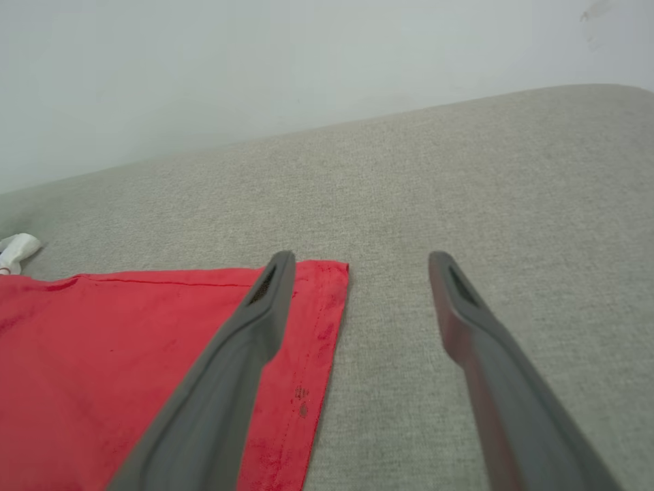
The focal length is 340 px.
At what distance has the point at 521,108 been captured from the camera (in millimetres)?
306

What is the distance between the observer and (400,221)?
228mm

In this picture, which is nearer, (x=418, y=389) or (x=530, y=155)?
(x=418, y=389)

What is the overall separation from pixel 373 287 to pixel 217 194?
0.184m

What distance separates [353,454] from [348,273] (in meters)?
0.097

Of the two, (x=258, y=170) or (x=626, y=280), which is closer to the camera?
(x=626, y=280)

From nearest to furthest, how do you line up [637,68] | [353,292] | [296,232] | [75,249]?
[353,292] → [296,232] → [75,249] → [637,68]

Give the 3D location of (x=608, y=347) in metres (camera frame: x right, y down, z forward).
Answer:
(0.134, 0.049, 0.145)

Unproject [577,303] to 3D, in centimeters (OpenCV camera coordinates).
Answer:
(13.1, 3.1, 16.2)

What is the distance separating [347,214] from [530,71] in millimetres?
438

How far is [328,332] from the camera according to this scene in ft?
0.585

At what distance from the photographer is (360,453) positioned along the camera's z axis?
5.65 inches

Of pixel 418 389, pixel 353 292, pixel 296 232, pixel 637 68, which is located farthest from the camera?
pixel 637 68

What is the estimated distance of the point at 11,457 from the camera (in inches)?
6.93

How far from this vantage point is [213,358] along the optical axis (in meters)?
0.071

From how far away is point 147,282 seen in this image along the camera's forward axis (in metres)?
0.244

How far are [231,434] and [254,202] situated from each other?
236 mm

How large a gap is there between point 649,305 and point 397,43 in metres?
0.448

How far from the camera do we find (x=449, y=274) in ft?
0.297

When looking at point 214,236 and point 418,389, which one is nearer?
point 418,389

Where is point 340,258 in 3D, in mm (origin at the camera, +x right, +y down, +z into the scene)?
(9, 8, 217)

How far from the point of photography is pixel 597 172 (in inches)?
8.68

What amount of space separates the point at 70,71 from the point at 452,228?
62.5 centimetres
